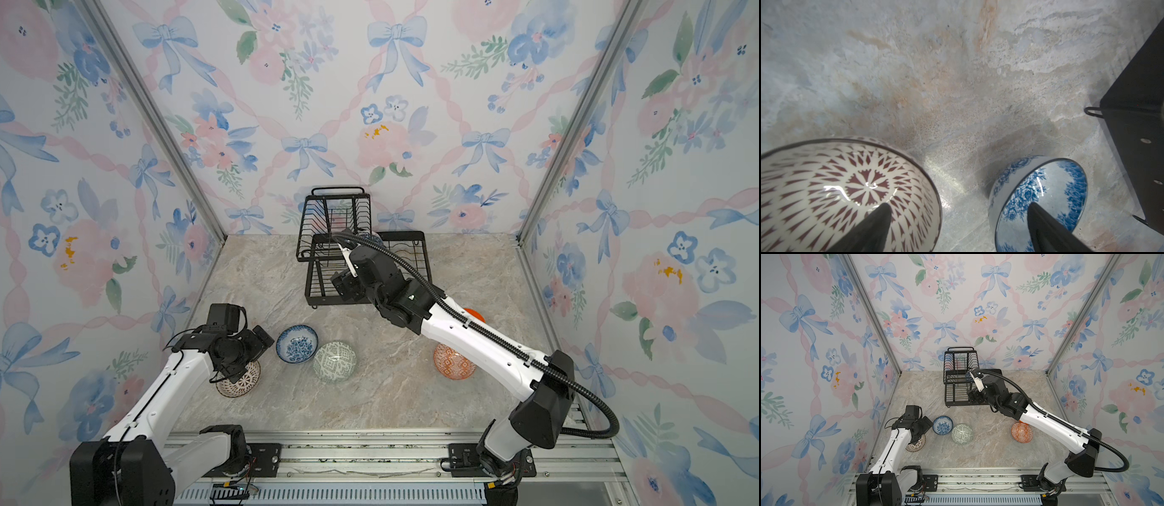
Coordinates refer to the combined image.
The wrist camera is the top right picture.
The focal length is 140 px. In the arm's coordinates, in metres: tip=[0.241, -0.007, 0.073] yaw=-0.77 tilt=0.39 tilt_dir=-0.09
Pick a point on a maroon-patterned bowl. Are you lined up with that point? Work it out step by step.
Maroon-patterned bowl: pixel (848, 191)
Where the gripper would land: (939, 166)
Gap right in the image ≈ -0.082 m
Gap up in the image ≈ -0.007 m
Image right, in the arm's axes = (cos(yaw), sin(yaw)) = (cos(-0.77), sin(-0.77)) = (0.718, -0.696)
Image up, in the arm's axes = (-sin(yaw), cos(yaw)) = (0.696, 0.718)
Move = gap right × image right + gap up × image up = -0.082 × (0.718, -0.696) + (-0.007) × (0.696, 0.718) = (-0.064, 0.052) m
New position = tip + move = (0.241, -0.007) + (-0.064, 0.052) = (0.177, 0.045) m
Distance to move = √((-0.064)² + 0.052²) = 0.082 m
Lined up (within 0.02 m)? 0.082 ≥ 0.02, so no
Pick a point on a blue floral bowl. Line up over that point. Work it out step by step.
Blue floral bowl: pixel (1040, 196)
Where the gripper would land: (939, 166)
Gap right in the image ≈ 0.131 m
Gap up in the image ≈ -0.053 m
Image right, in the arm's axes = (cos(yaw), sin(yaw)) = (cos(-0.77), sin(-0.77)) = (0.718, -0.696)
Image up, in the arm's axes = (-sin(yaw), cos(yaw)) = (0.696, 0.718)
Move = gap right × image right + gap up × image up = 0.131 × (0.718, -0.696) + (-0.053) × (0.696, 0.718) = (0.057, -0.129) m
New position = tip + move = (0.241, -0.007) + (0.057, -0.129) = (0.298, -0.136) m
Distance to move = √(0.057² + (-0.129)²) = 0.141 m
Lined up before the move (within 0.02 m)? 0.141 ≥ 0.02, so no
